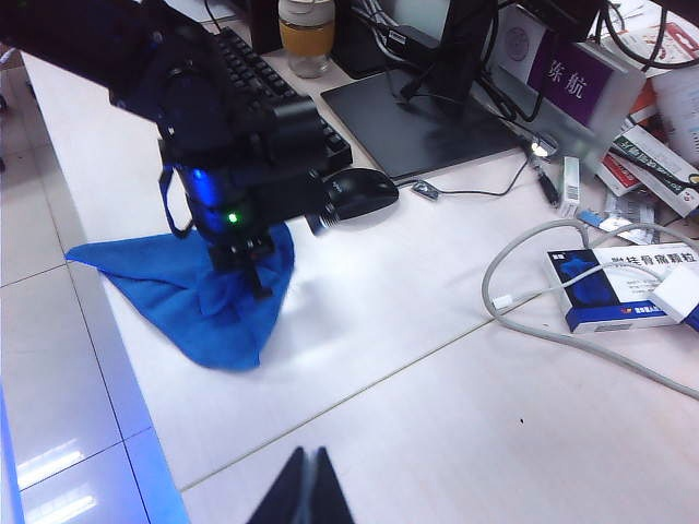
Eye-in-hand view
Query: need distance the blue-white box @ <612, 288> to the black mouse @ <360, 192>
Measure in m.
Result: 0.298m.
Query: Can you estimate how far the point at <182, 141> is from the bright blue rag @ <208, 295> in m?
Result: 0.203m.
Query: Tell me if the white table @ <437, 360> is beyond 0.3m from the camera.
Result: Yes.
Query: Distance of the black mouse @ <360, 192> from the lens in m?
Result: 0.601m.
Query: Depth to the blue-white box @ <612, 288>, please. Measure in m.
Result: 0.534m.
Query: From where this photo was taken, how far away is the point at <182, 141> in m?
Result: 0.338m.
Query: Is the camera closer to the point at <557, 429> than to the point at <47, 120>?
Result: Yes.
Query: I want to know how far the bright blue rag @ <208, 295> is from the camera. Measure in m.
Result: 0.501m.
